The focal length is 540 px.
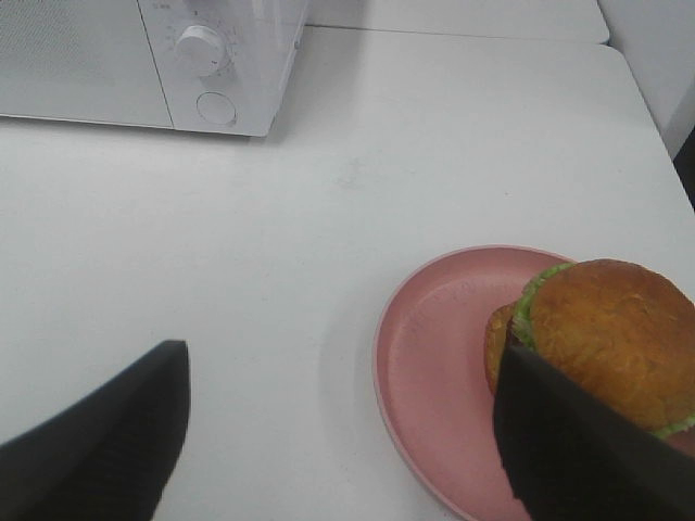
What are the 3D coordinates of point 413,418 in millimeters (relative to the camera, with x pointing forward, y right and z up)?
(345, 42, -113)

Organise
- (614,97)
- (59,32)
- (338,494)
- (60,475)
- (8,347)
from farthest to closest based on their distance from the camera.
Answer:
(614,97) → (59,32) → (8,347) → (338,494) → (60,475)

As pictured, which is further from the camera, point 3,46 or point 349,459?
point 3,46

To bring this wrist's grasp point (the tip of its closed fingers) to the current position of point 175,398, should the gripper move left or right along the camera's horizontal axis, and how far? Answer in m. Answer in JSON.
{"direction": "left", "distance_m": 0.034}

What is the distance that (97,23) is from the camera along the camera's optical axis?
45.4cm

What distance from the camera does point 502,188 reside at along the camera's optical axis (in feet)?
1.633

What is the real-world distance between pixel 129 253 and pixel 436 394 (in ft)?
0.881

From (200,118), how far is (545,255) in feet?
1.094

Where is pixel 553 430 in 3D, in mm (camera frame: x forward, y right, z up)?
(97, 36, -34)

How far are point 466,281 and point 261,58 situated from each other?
0.254 metres

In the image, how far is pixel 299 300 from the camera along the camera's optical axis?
1.367 ft

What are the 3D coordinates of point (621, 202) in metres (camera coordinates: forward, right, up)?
(0.486, 0.244, 0.034)

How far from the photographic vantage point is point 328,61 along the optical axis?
632 mm

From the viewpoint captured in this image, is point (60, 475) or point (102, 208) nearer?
point (60, 475)

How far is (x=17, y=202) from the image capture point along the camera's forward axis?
484mm

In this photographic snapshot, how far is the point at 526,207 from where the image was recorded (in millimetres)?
482

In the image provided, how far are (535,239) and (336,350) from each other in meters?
0.197

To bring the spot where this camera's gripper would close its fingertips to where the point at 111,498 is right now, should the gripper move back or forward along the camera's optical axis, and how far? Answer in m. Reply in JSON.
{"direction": "back", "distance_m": 0.041}

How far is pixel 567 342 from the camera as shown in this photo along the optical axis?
0.292m

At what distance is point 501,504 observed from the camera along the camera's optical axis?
1.024 ft

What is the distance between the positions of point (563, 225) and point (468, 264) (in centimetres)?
11.1

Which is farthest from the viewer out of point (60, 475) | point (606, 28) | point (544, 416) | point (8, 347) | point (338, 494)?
point (606, 28)

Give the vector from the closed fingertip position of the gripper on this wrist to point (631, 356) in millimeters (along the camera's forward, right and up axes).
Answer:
(149, 140, -26)

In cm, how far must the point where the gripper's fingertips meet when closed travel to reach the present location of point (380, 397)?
22.6

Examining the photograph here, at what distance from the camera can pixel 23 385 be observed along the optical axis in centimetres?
37.3

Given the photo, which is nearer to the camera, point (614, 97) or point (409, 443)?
point (409, 443)

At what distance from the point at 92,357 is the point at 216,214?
153 millimetres
